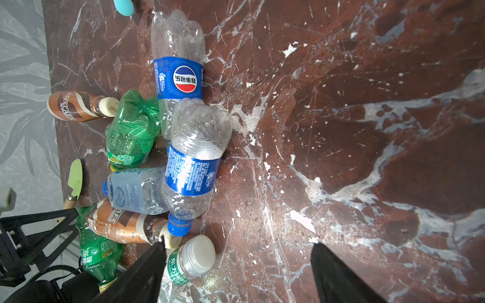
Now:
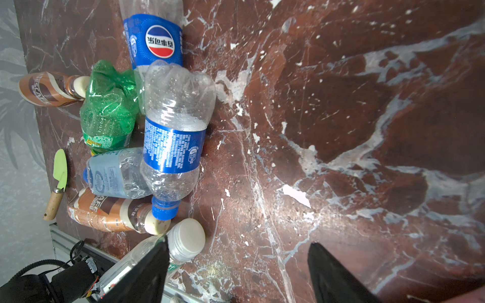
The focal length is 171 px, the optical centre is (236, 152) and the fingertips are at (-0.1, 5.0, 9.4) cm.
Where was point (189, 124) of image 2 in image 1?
[209, 154]
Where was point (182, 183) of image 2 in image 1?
[198, 204]
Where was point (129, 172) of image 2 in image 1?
[150, 191]
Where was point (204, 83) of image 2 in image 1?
[224, 120]
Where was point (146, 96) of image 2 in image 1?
[173, 128]
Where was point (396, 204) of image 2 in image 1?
[392, 236]
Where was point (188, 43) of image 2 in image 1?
[207, 77]
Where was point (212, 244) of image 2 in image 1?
[222, 260]
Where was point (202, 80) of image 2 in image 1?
[222, 117]
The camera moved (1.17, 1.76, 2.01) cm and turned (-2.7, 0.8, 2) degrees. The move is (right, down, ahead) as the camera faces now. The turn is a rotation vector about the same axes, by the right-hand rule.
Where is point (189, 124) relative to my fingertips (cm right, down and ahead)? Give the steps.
In image 1: (209, 154)
Lens distortion: small, but non-square pixels can throw off triangulation
Depth by eye ≈ 14.9 cm
Right of the camera = (x − centre x) × depth / focal length = (189 − 236) × 14.9 / 171 = -4.1 cm
Down from the camera = (y − centre y) × depth / focal length = (124 − 152) × 14.9 / 171 = -2.4 cm
From the fingertips = (right, down, depth) − fingertips = (-4.1, -2.4, 14.9) − (-0.1, 5.0, 9.4) = (-4.0, -7.4, 5.5) cm
Would the fingertips close on that exact spot? no
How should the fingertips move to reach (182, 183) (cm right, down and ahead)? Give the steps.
In image 1: (198, 204)
Lens distortion: small
Corrected for the turn = (198, 204) rotated by (2.7, -0.8, -2) degrees = (198, 197)
Parallax in x = 198 − 182 = 16 px
Pixels from centre = 198 − 236 = -38 px
Depth = (focal length × move right − pixels from centre × move ahead) / parallax = (171 × 1.17 − (-38) × 2.01) / 16 = (200.07 − (-76.38)) / 16 = 276.45 / 16 = 17.3 cm
Right of the camera ≈ -5.5 cm
Down from the camera ≈ 2.9 cm
From the fingertips = (right, down, depth) − fingertips = (-5.5, 2.9, 17.3) − (-0.1, 5.0, 9.4) = (-5.4, -2.1, 7.9) cm
Would the fingertips close on that exact spot? no
